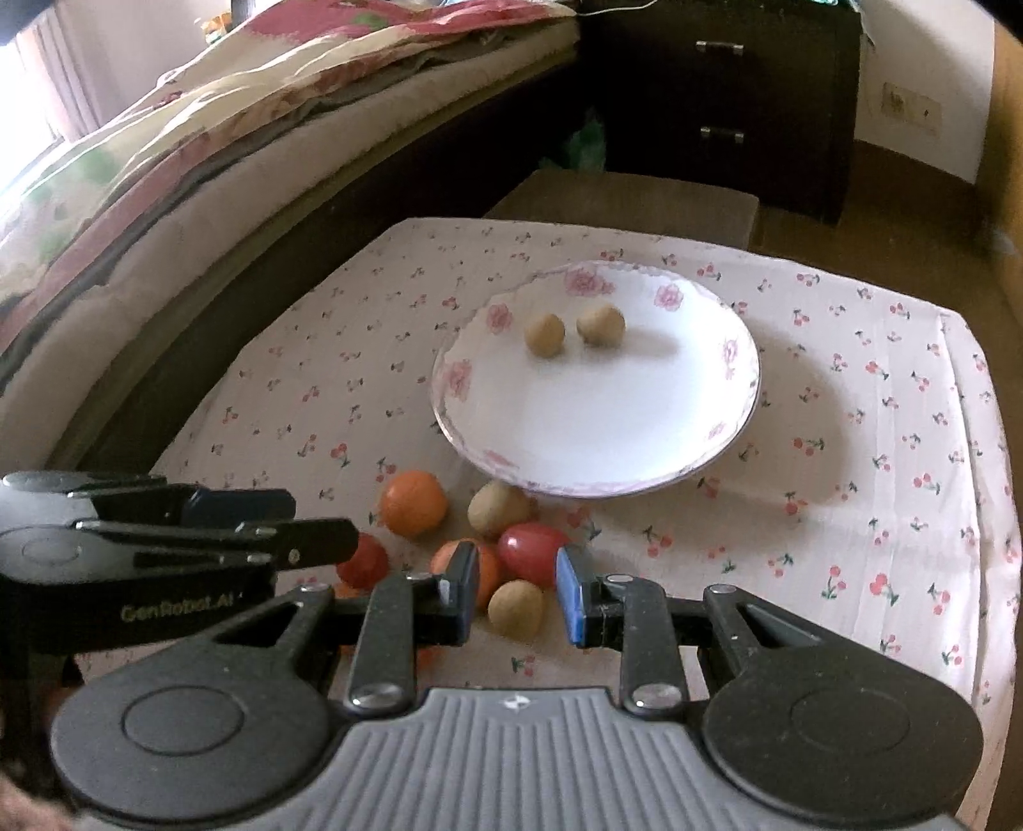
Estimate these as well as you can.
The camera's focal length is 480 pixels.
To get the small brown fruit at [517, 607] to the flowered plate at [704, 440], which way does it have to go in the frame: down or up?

up

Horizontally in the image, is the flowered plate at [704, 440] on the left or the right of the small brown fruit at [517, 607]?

right

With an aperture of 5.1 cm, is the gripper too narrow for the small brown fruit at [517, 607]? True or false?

false

